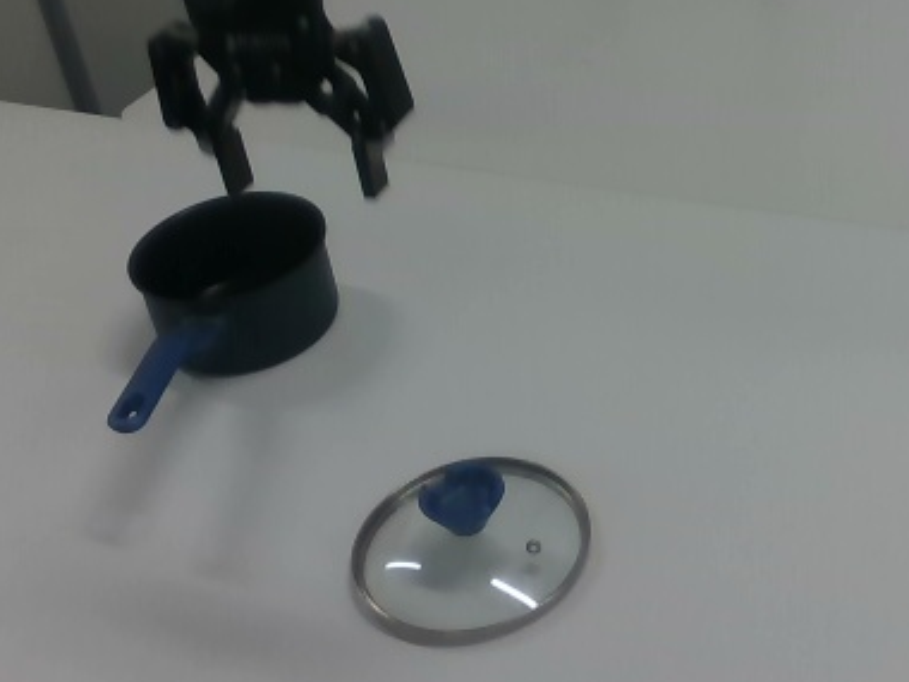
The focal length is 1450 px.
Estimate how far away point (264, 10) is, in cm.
77.5
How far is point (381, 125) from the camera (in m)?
0.81
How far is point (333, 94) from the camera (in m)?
0.81
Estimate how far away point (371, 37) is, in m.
0.80
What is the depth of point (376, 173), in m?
0.84
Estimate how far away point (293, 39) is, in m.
0.80
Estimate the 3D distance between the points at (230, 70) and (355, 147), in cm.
8.1
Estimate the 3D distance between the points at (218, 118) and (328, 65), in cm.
7.7
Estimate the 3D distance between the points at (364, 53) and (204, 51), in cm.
10.2
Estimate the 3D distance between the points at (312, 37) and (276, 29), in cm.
2.1
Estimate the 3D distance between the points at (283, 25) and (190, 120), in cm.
10.4
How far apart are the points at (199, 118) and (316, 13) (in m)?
0.11
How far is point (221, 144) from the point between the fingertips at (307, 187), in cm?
5.6
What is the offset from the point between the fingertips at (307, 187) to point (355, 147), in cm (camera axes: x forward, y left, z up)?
-4.1, -3.4, 2.1
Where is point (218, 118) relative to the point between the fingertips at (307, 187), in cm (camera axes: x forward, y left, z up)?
-2.2, 4.8, 3.9
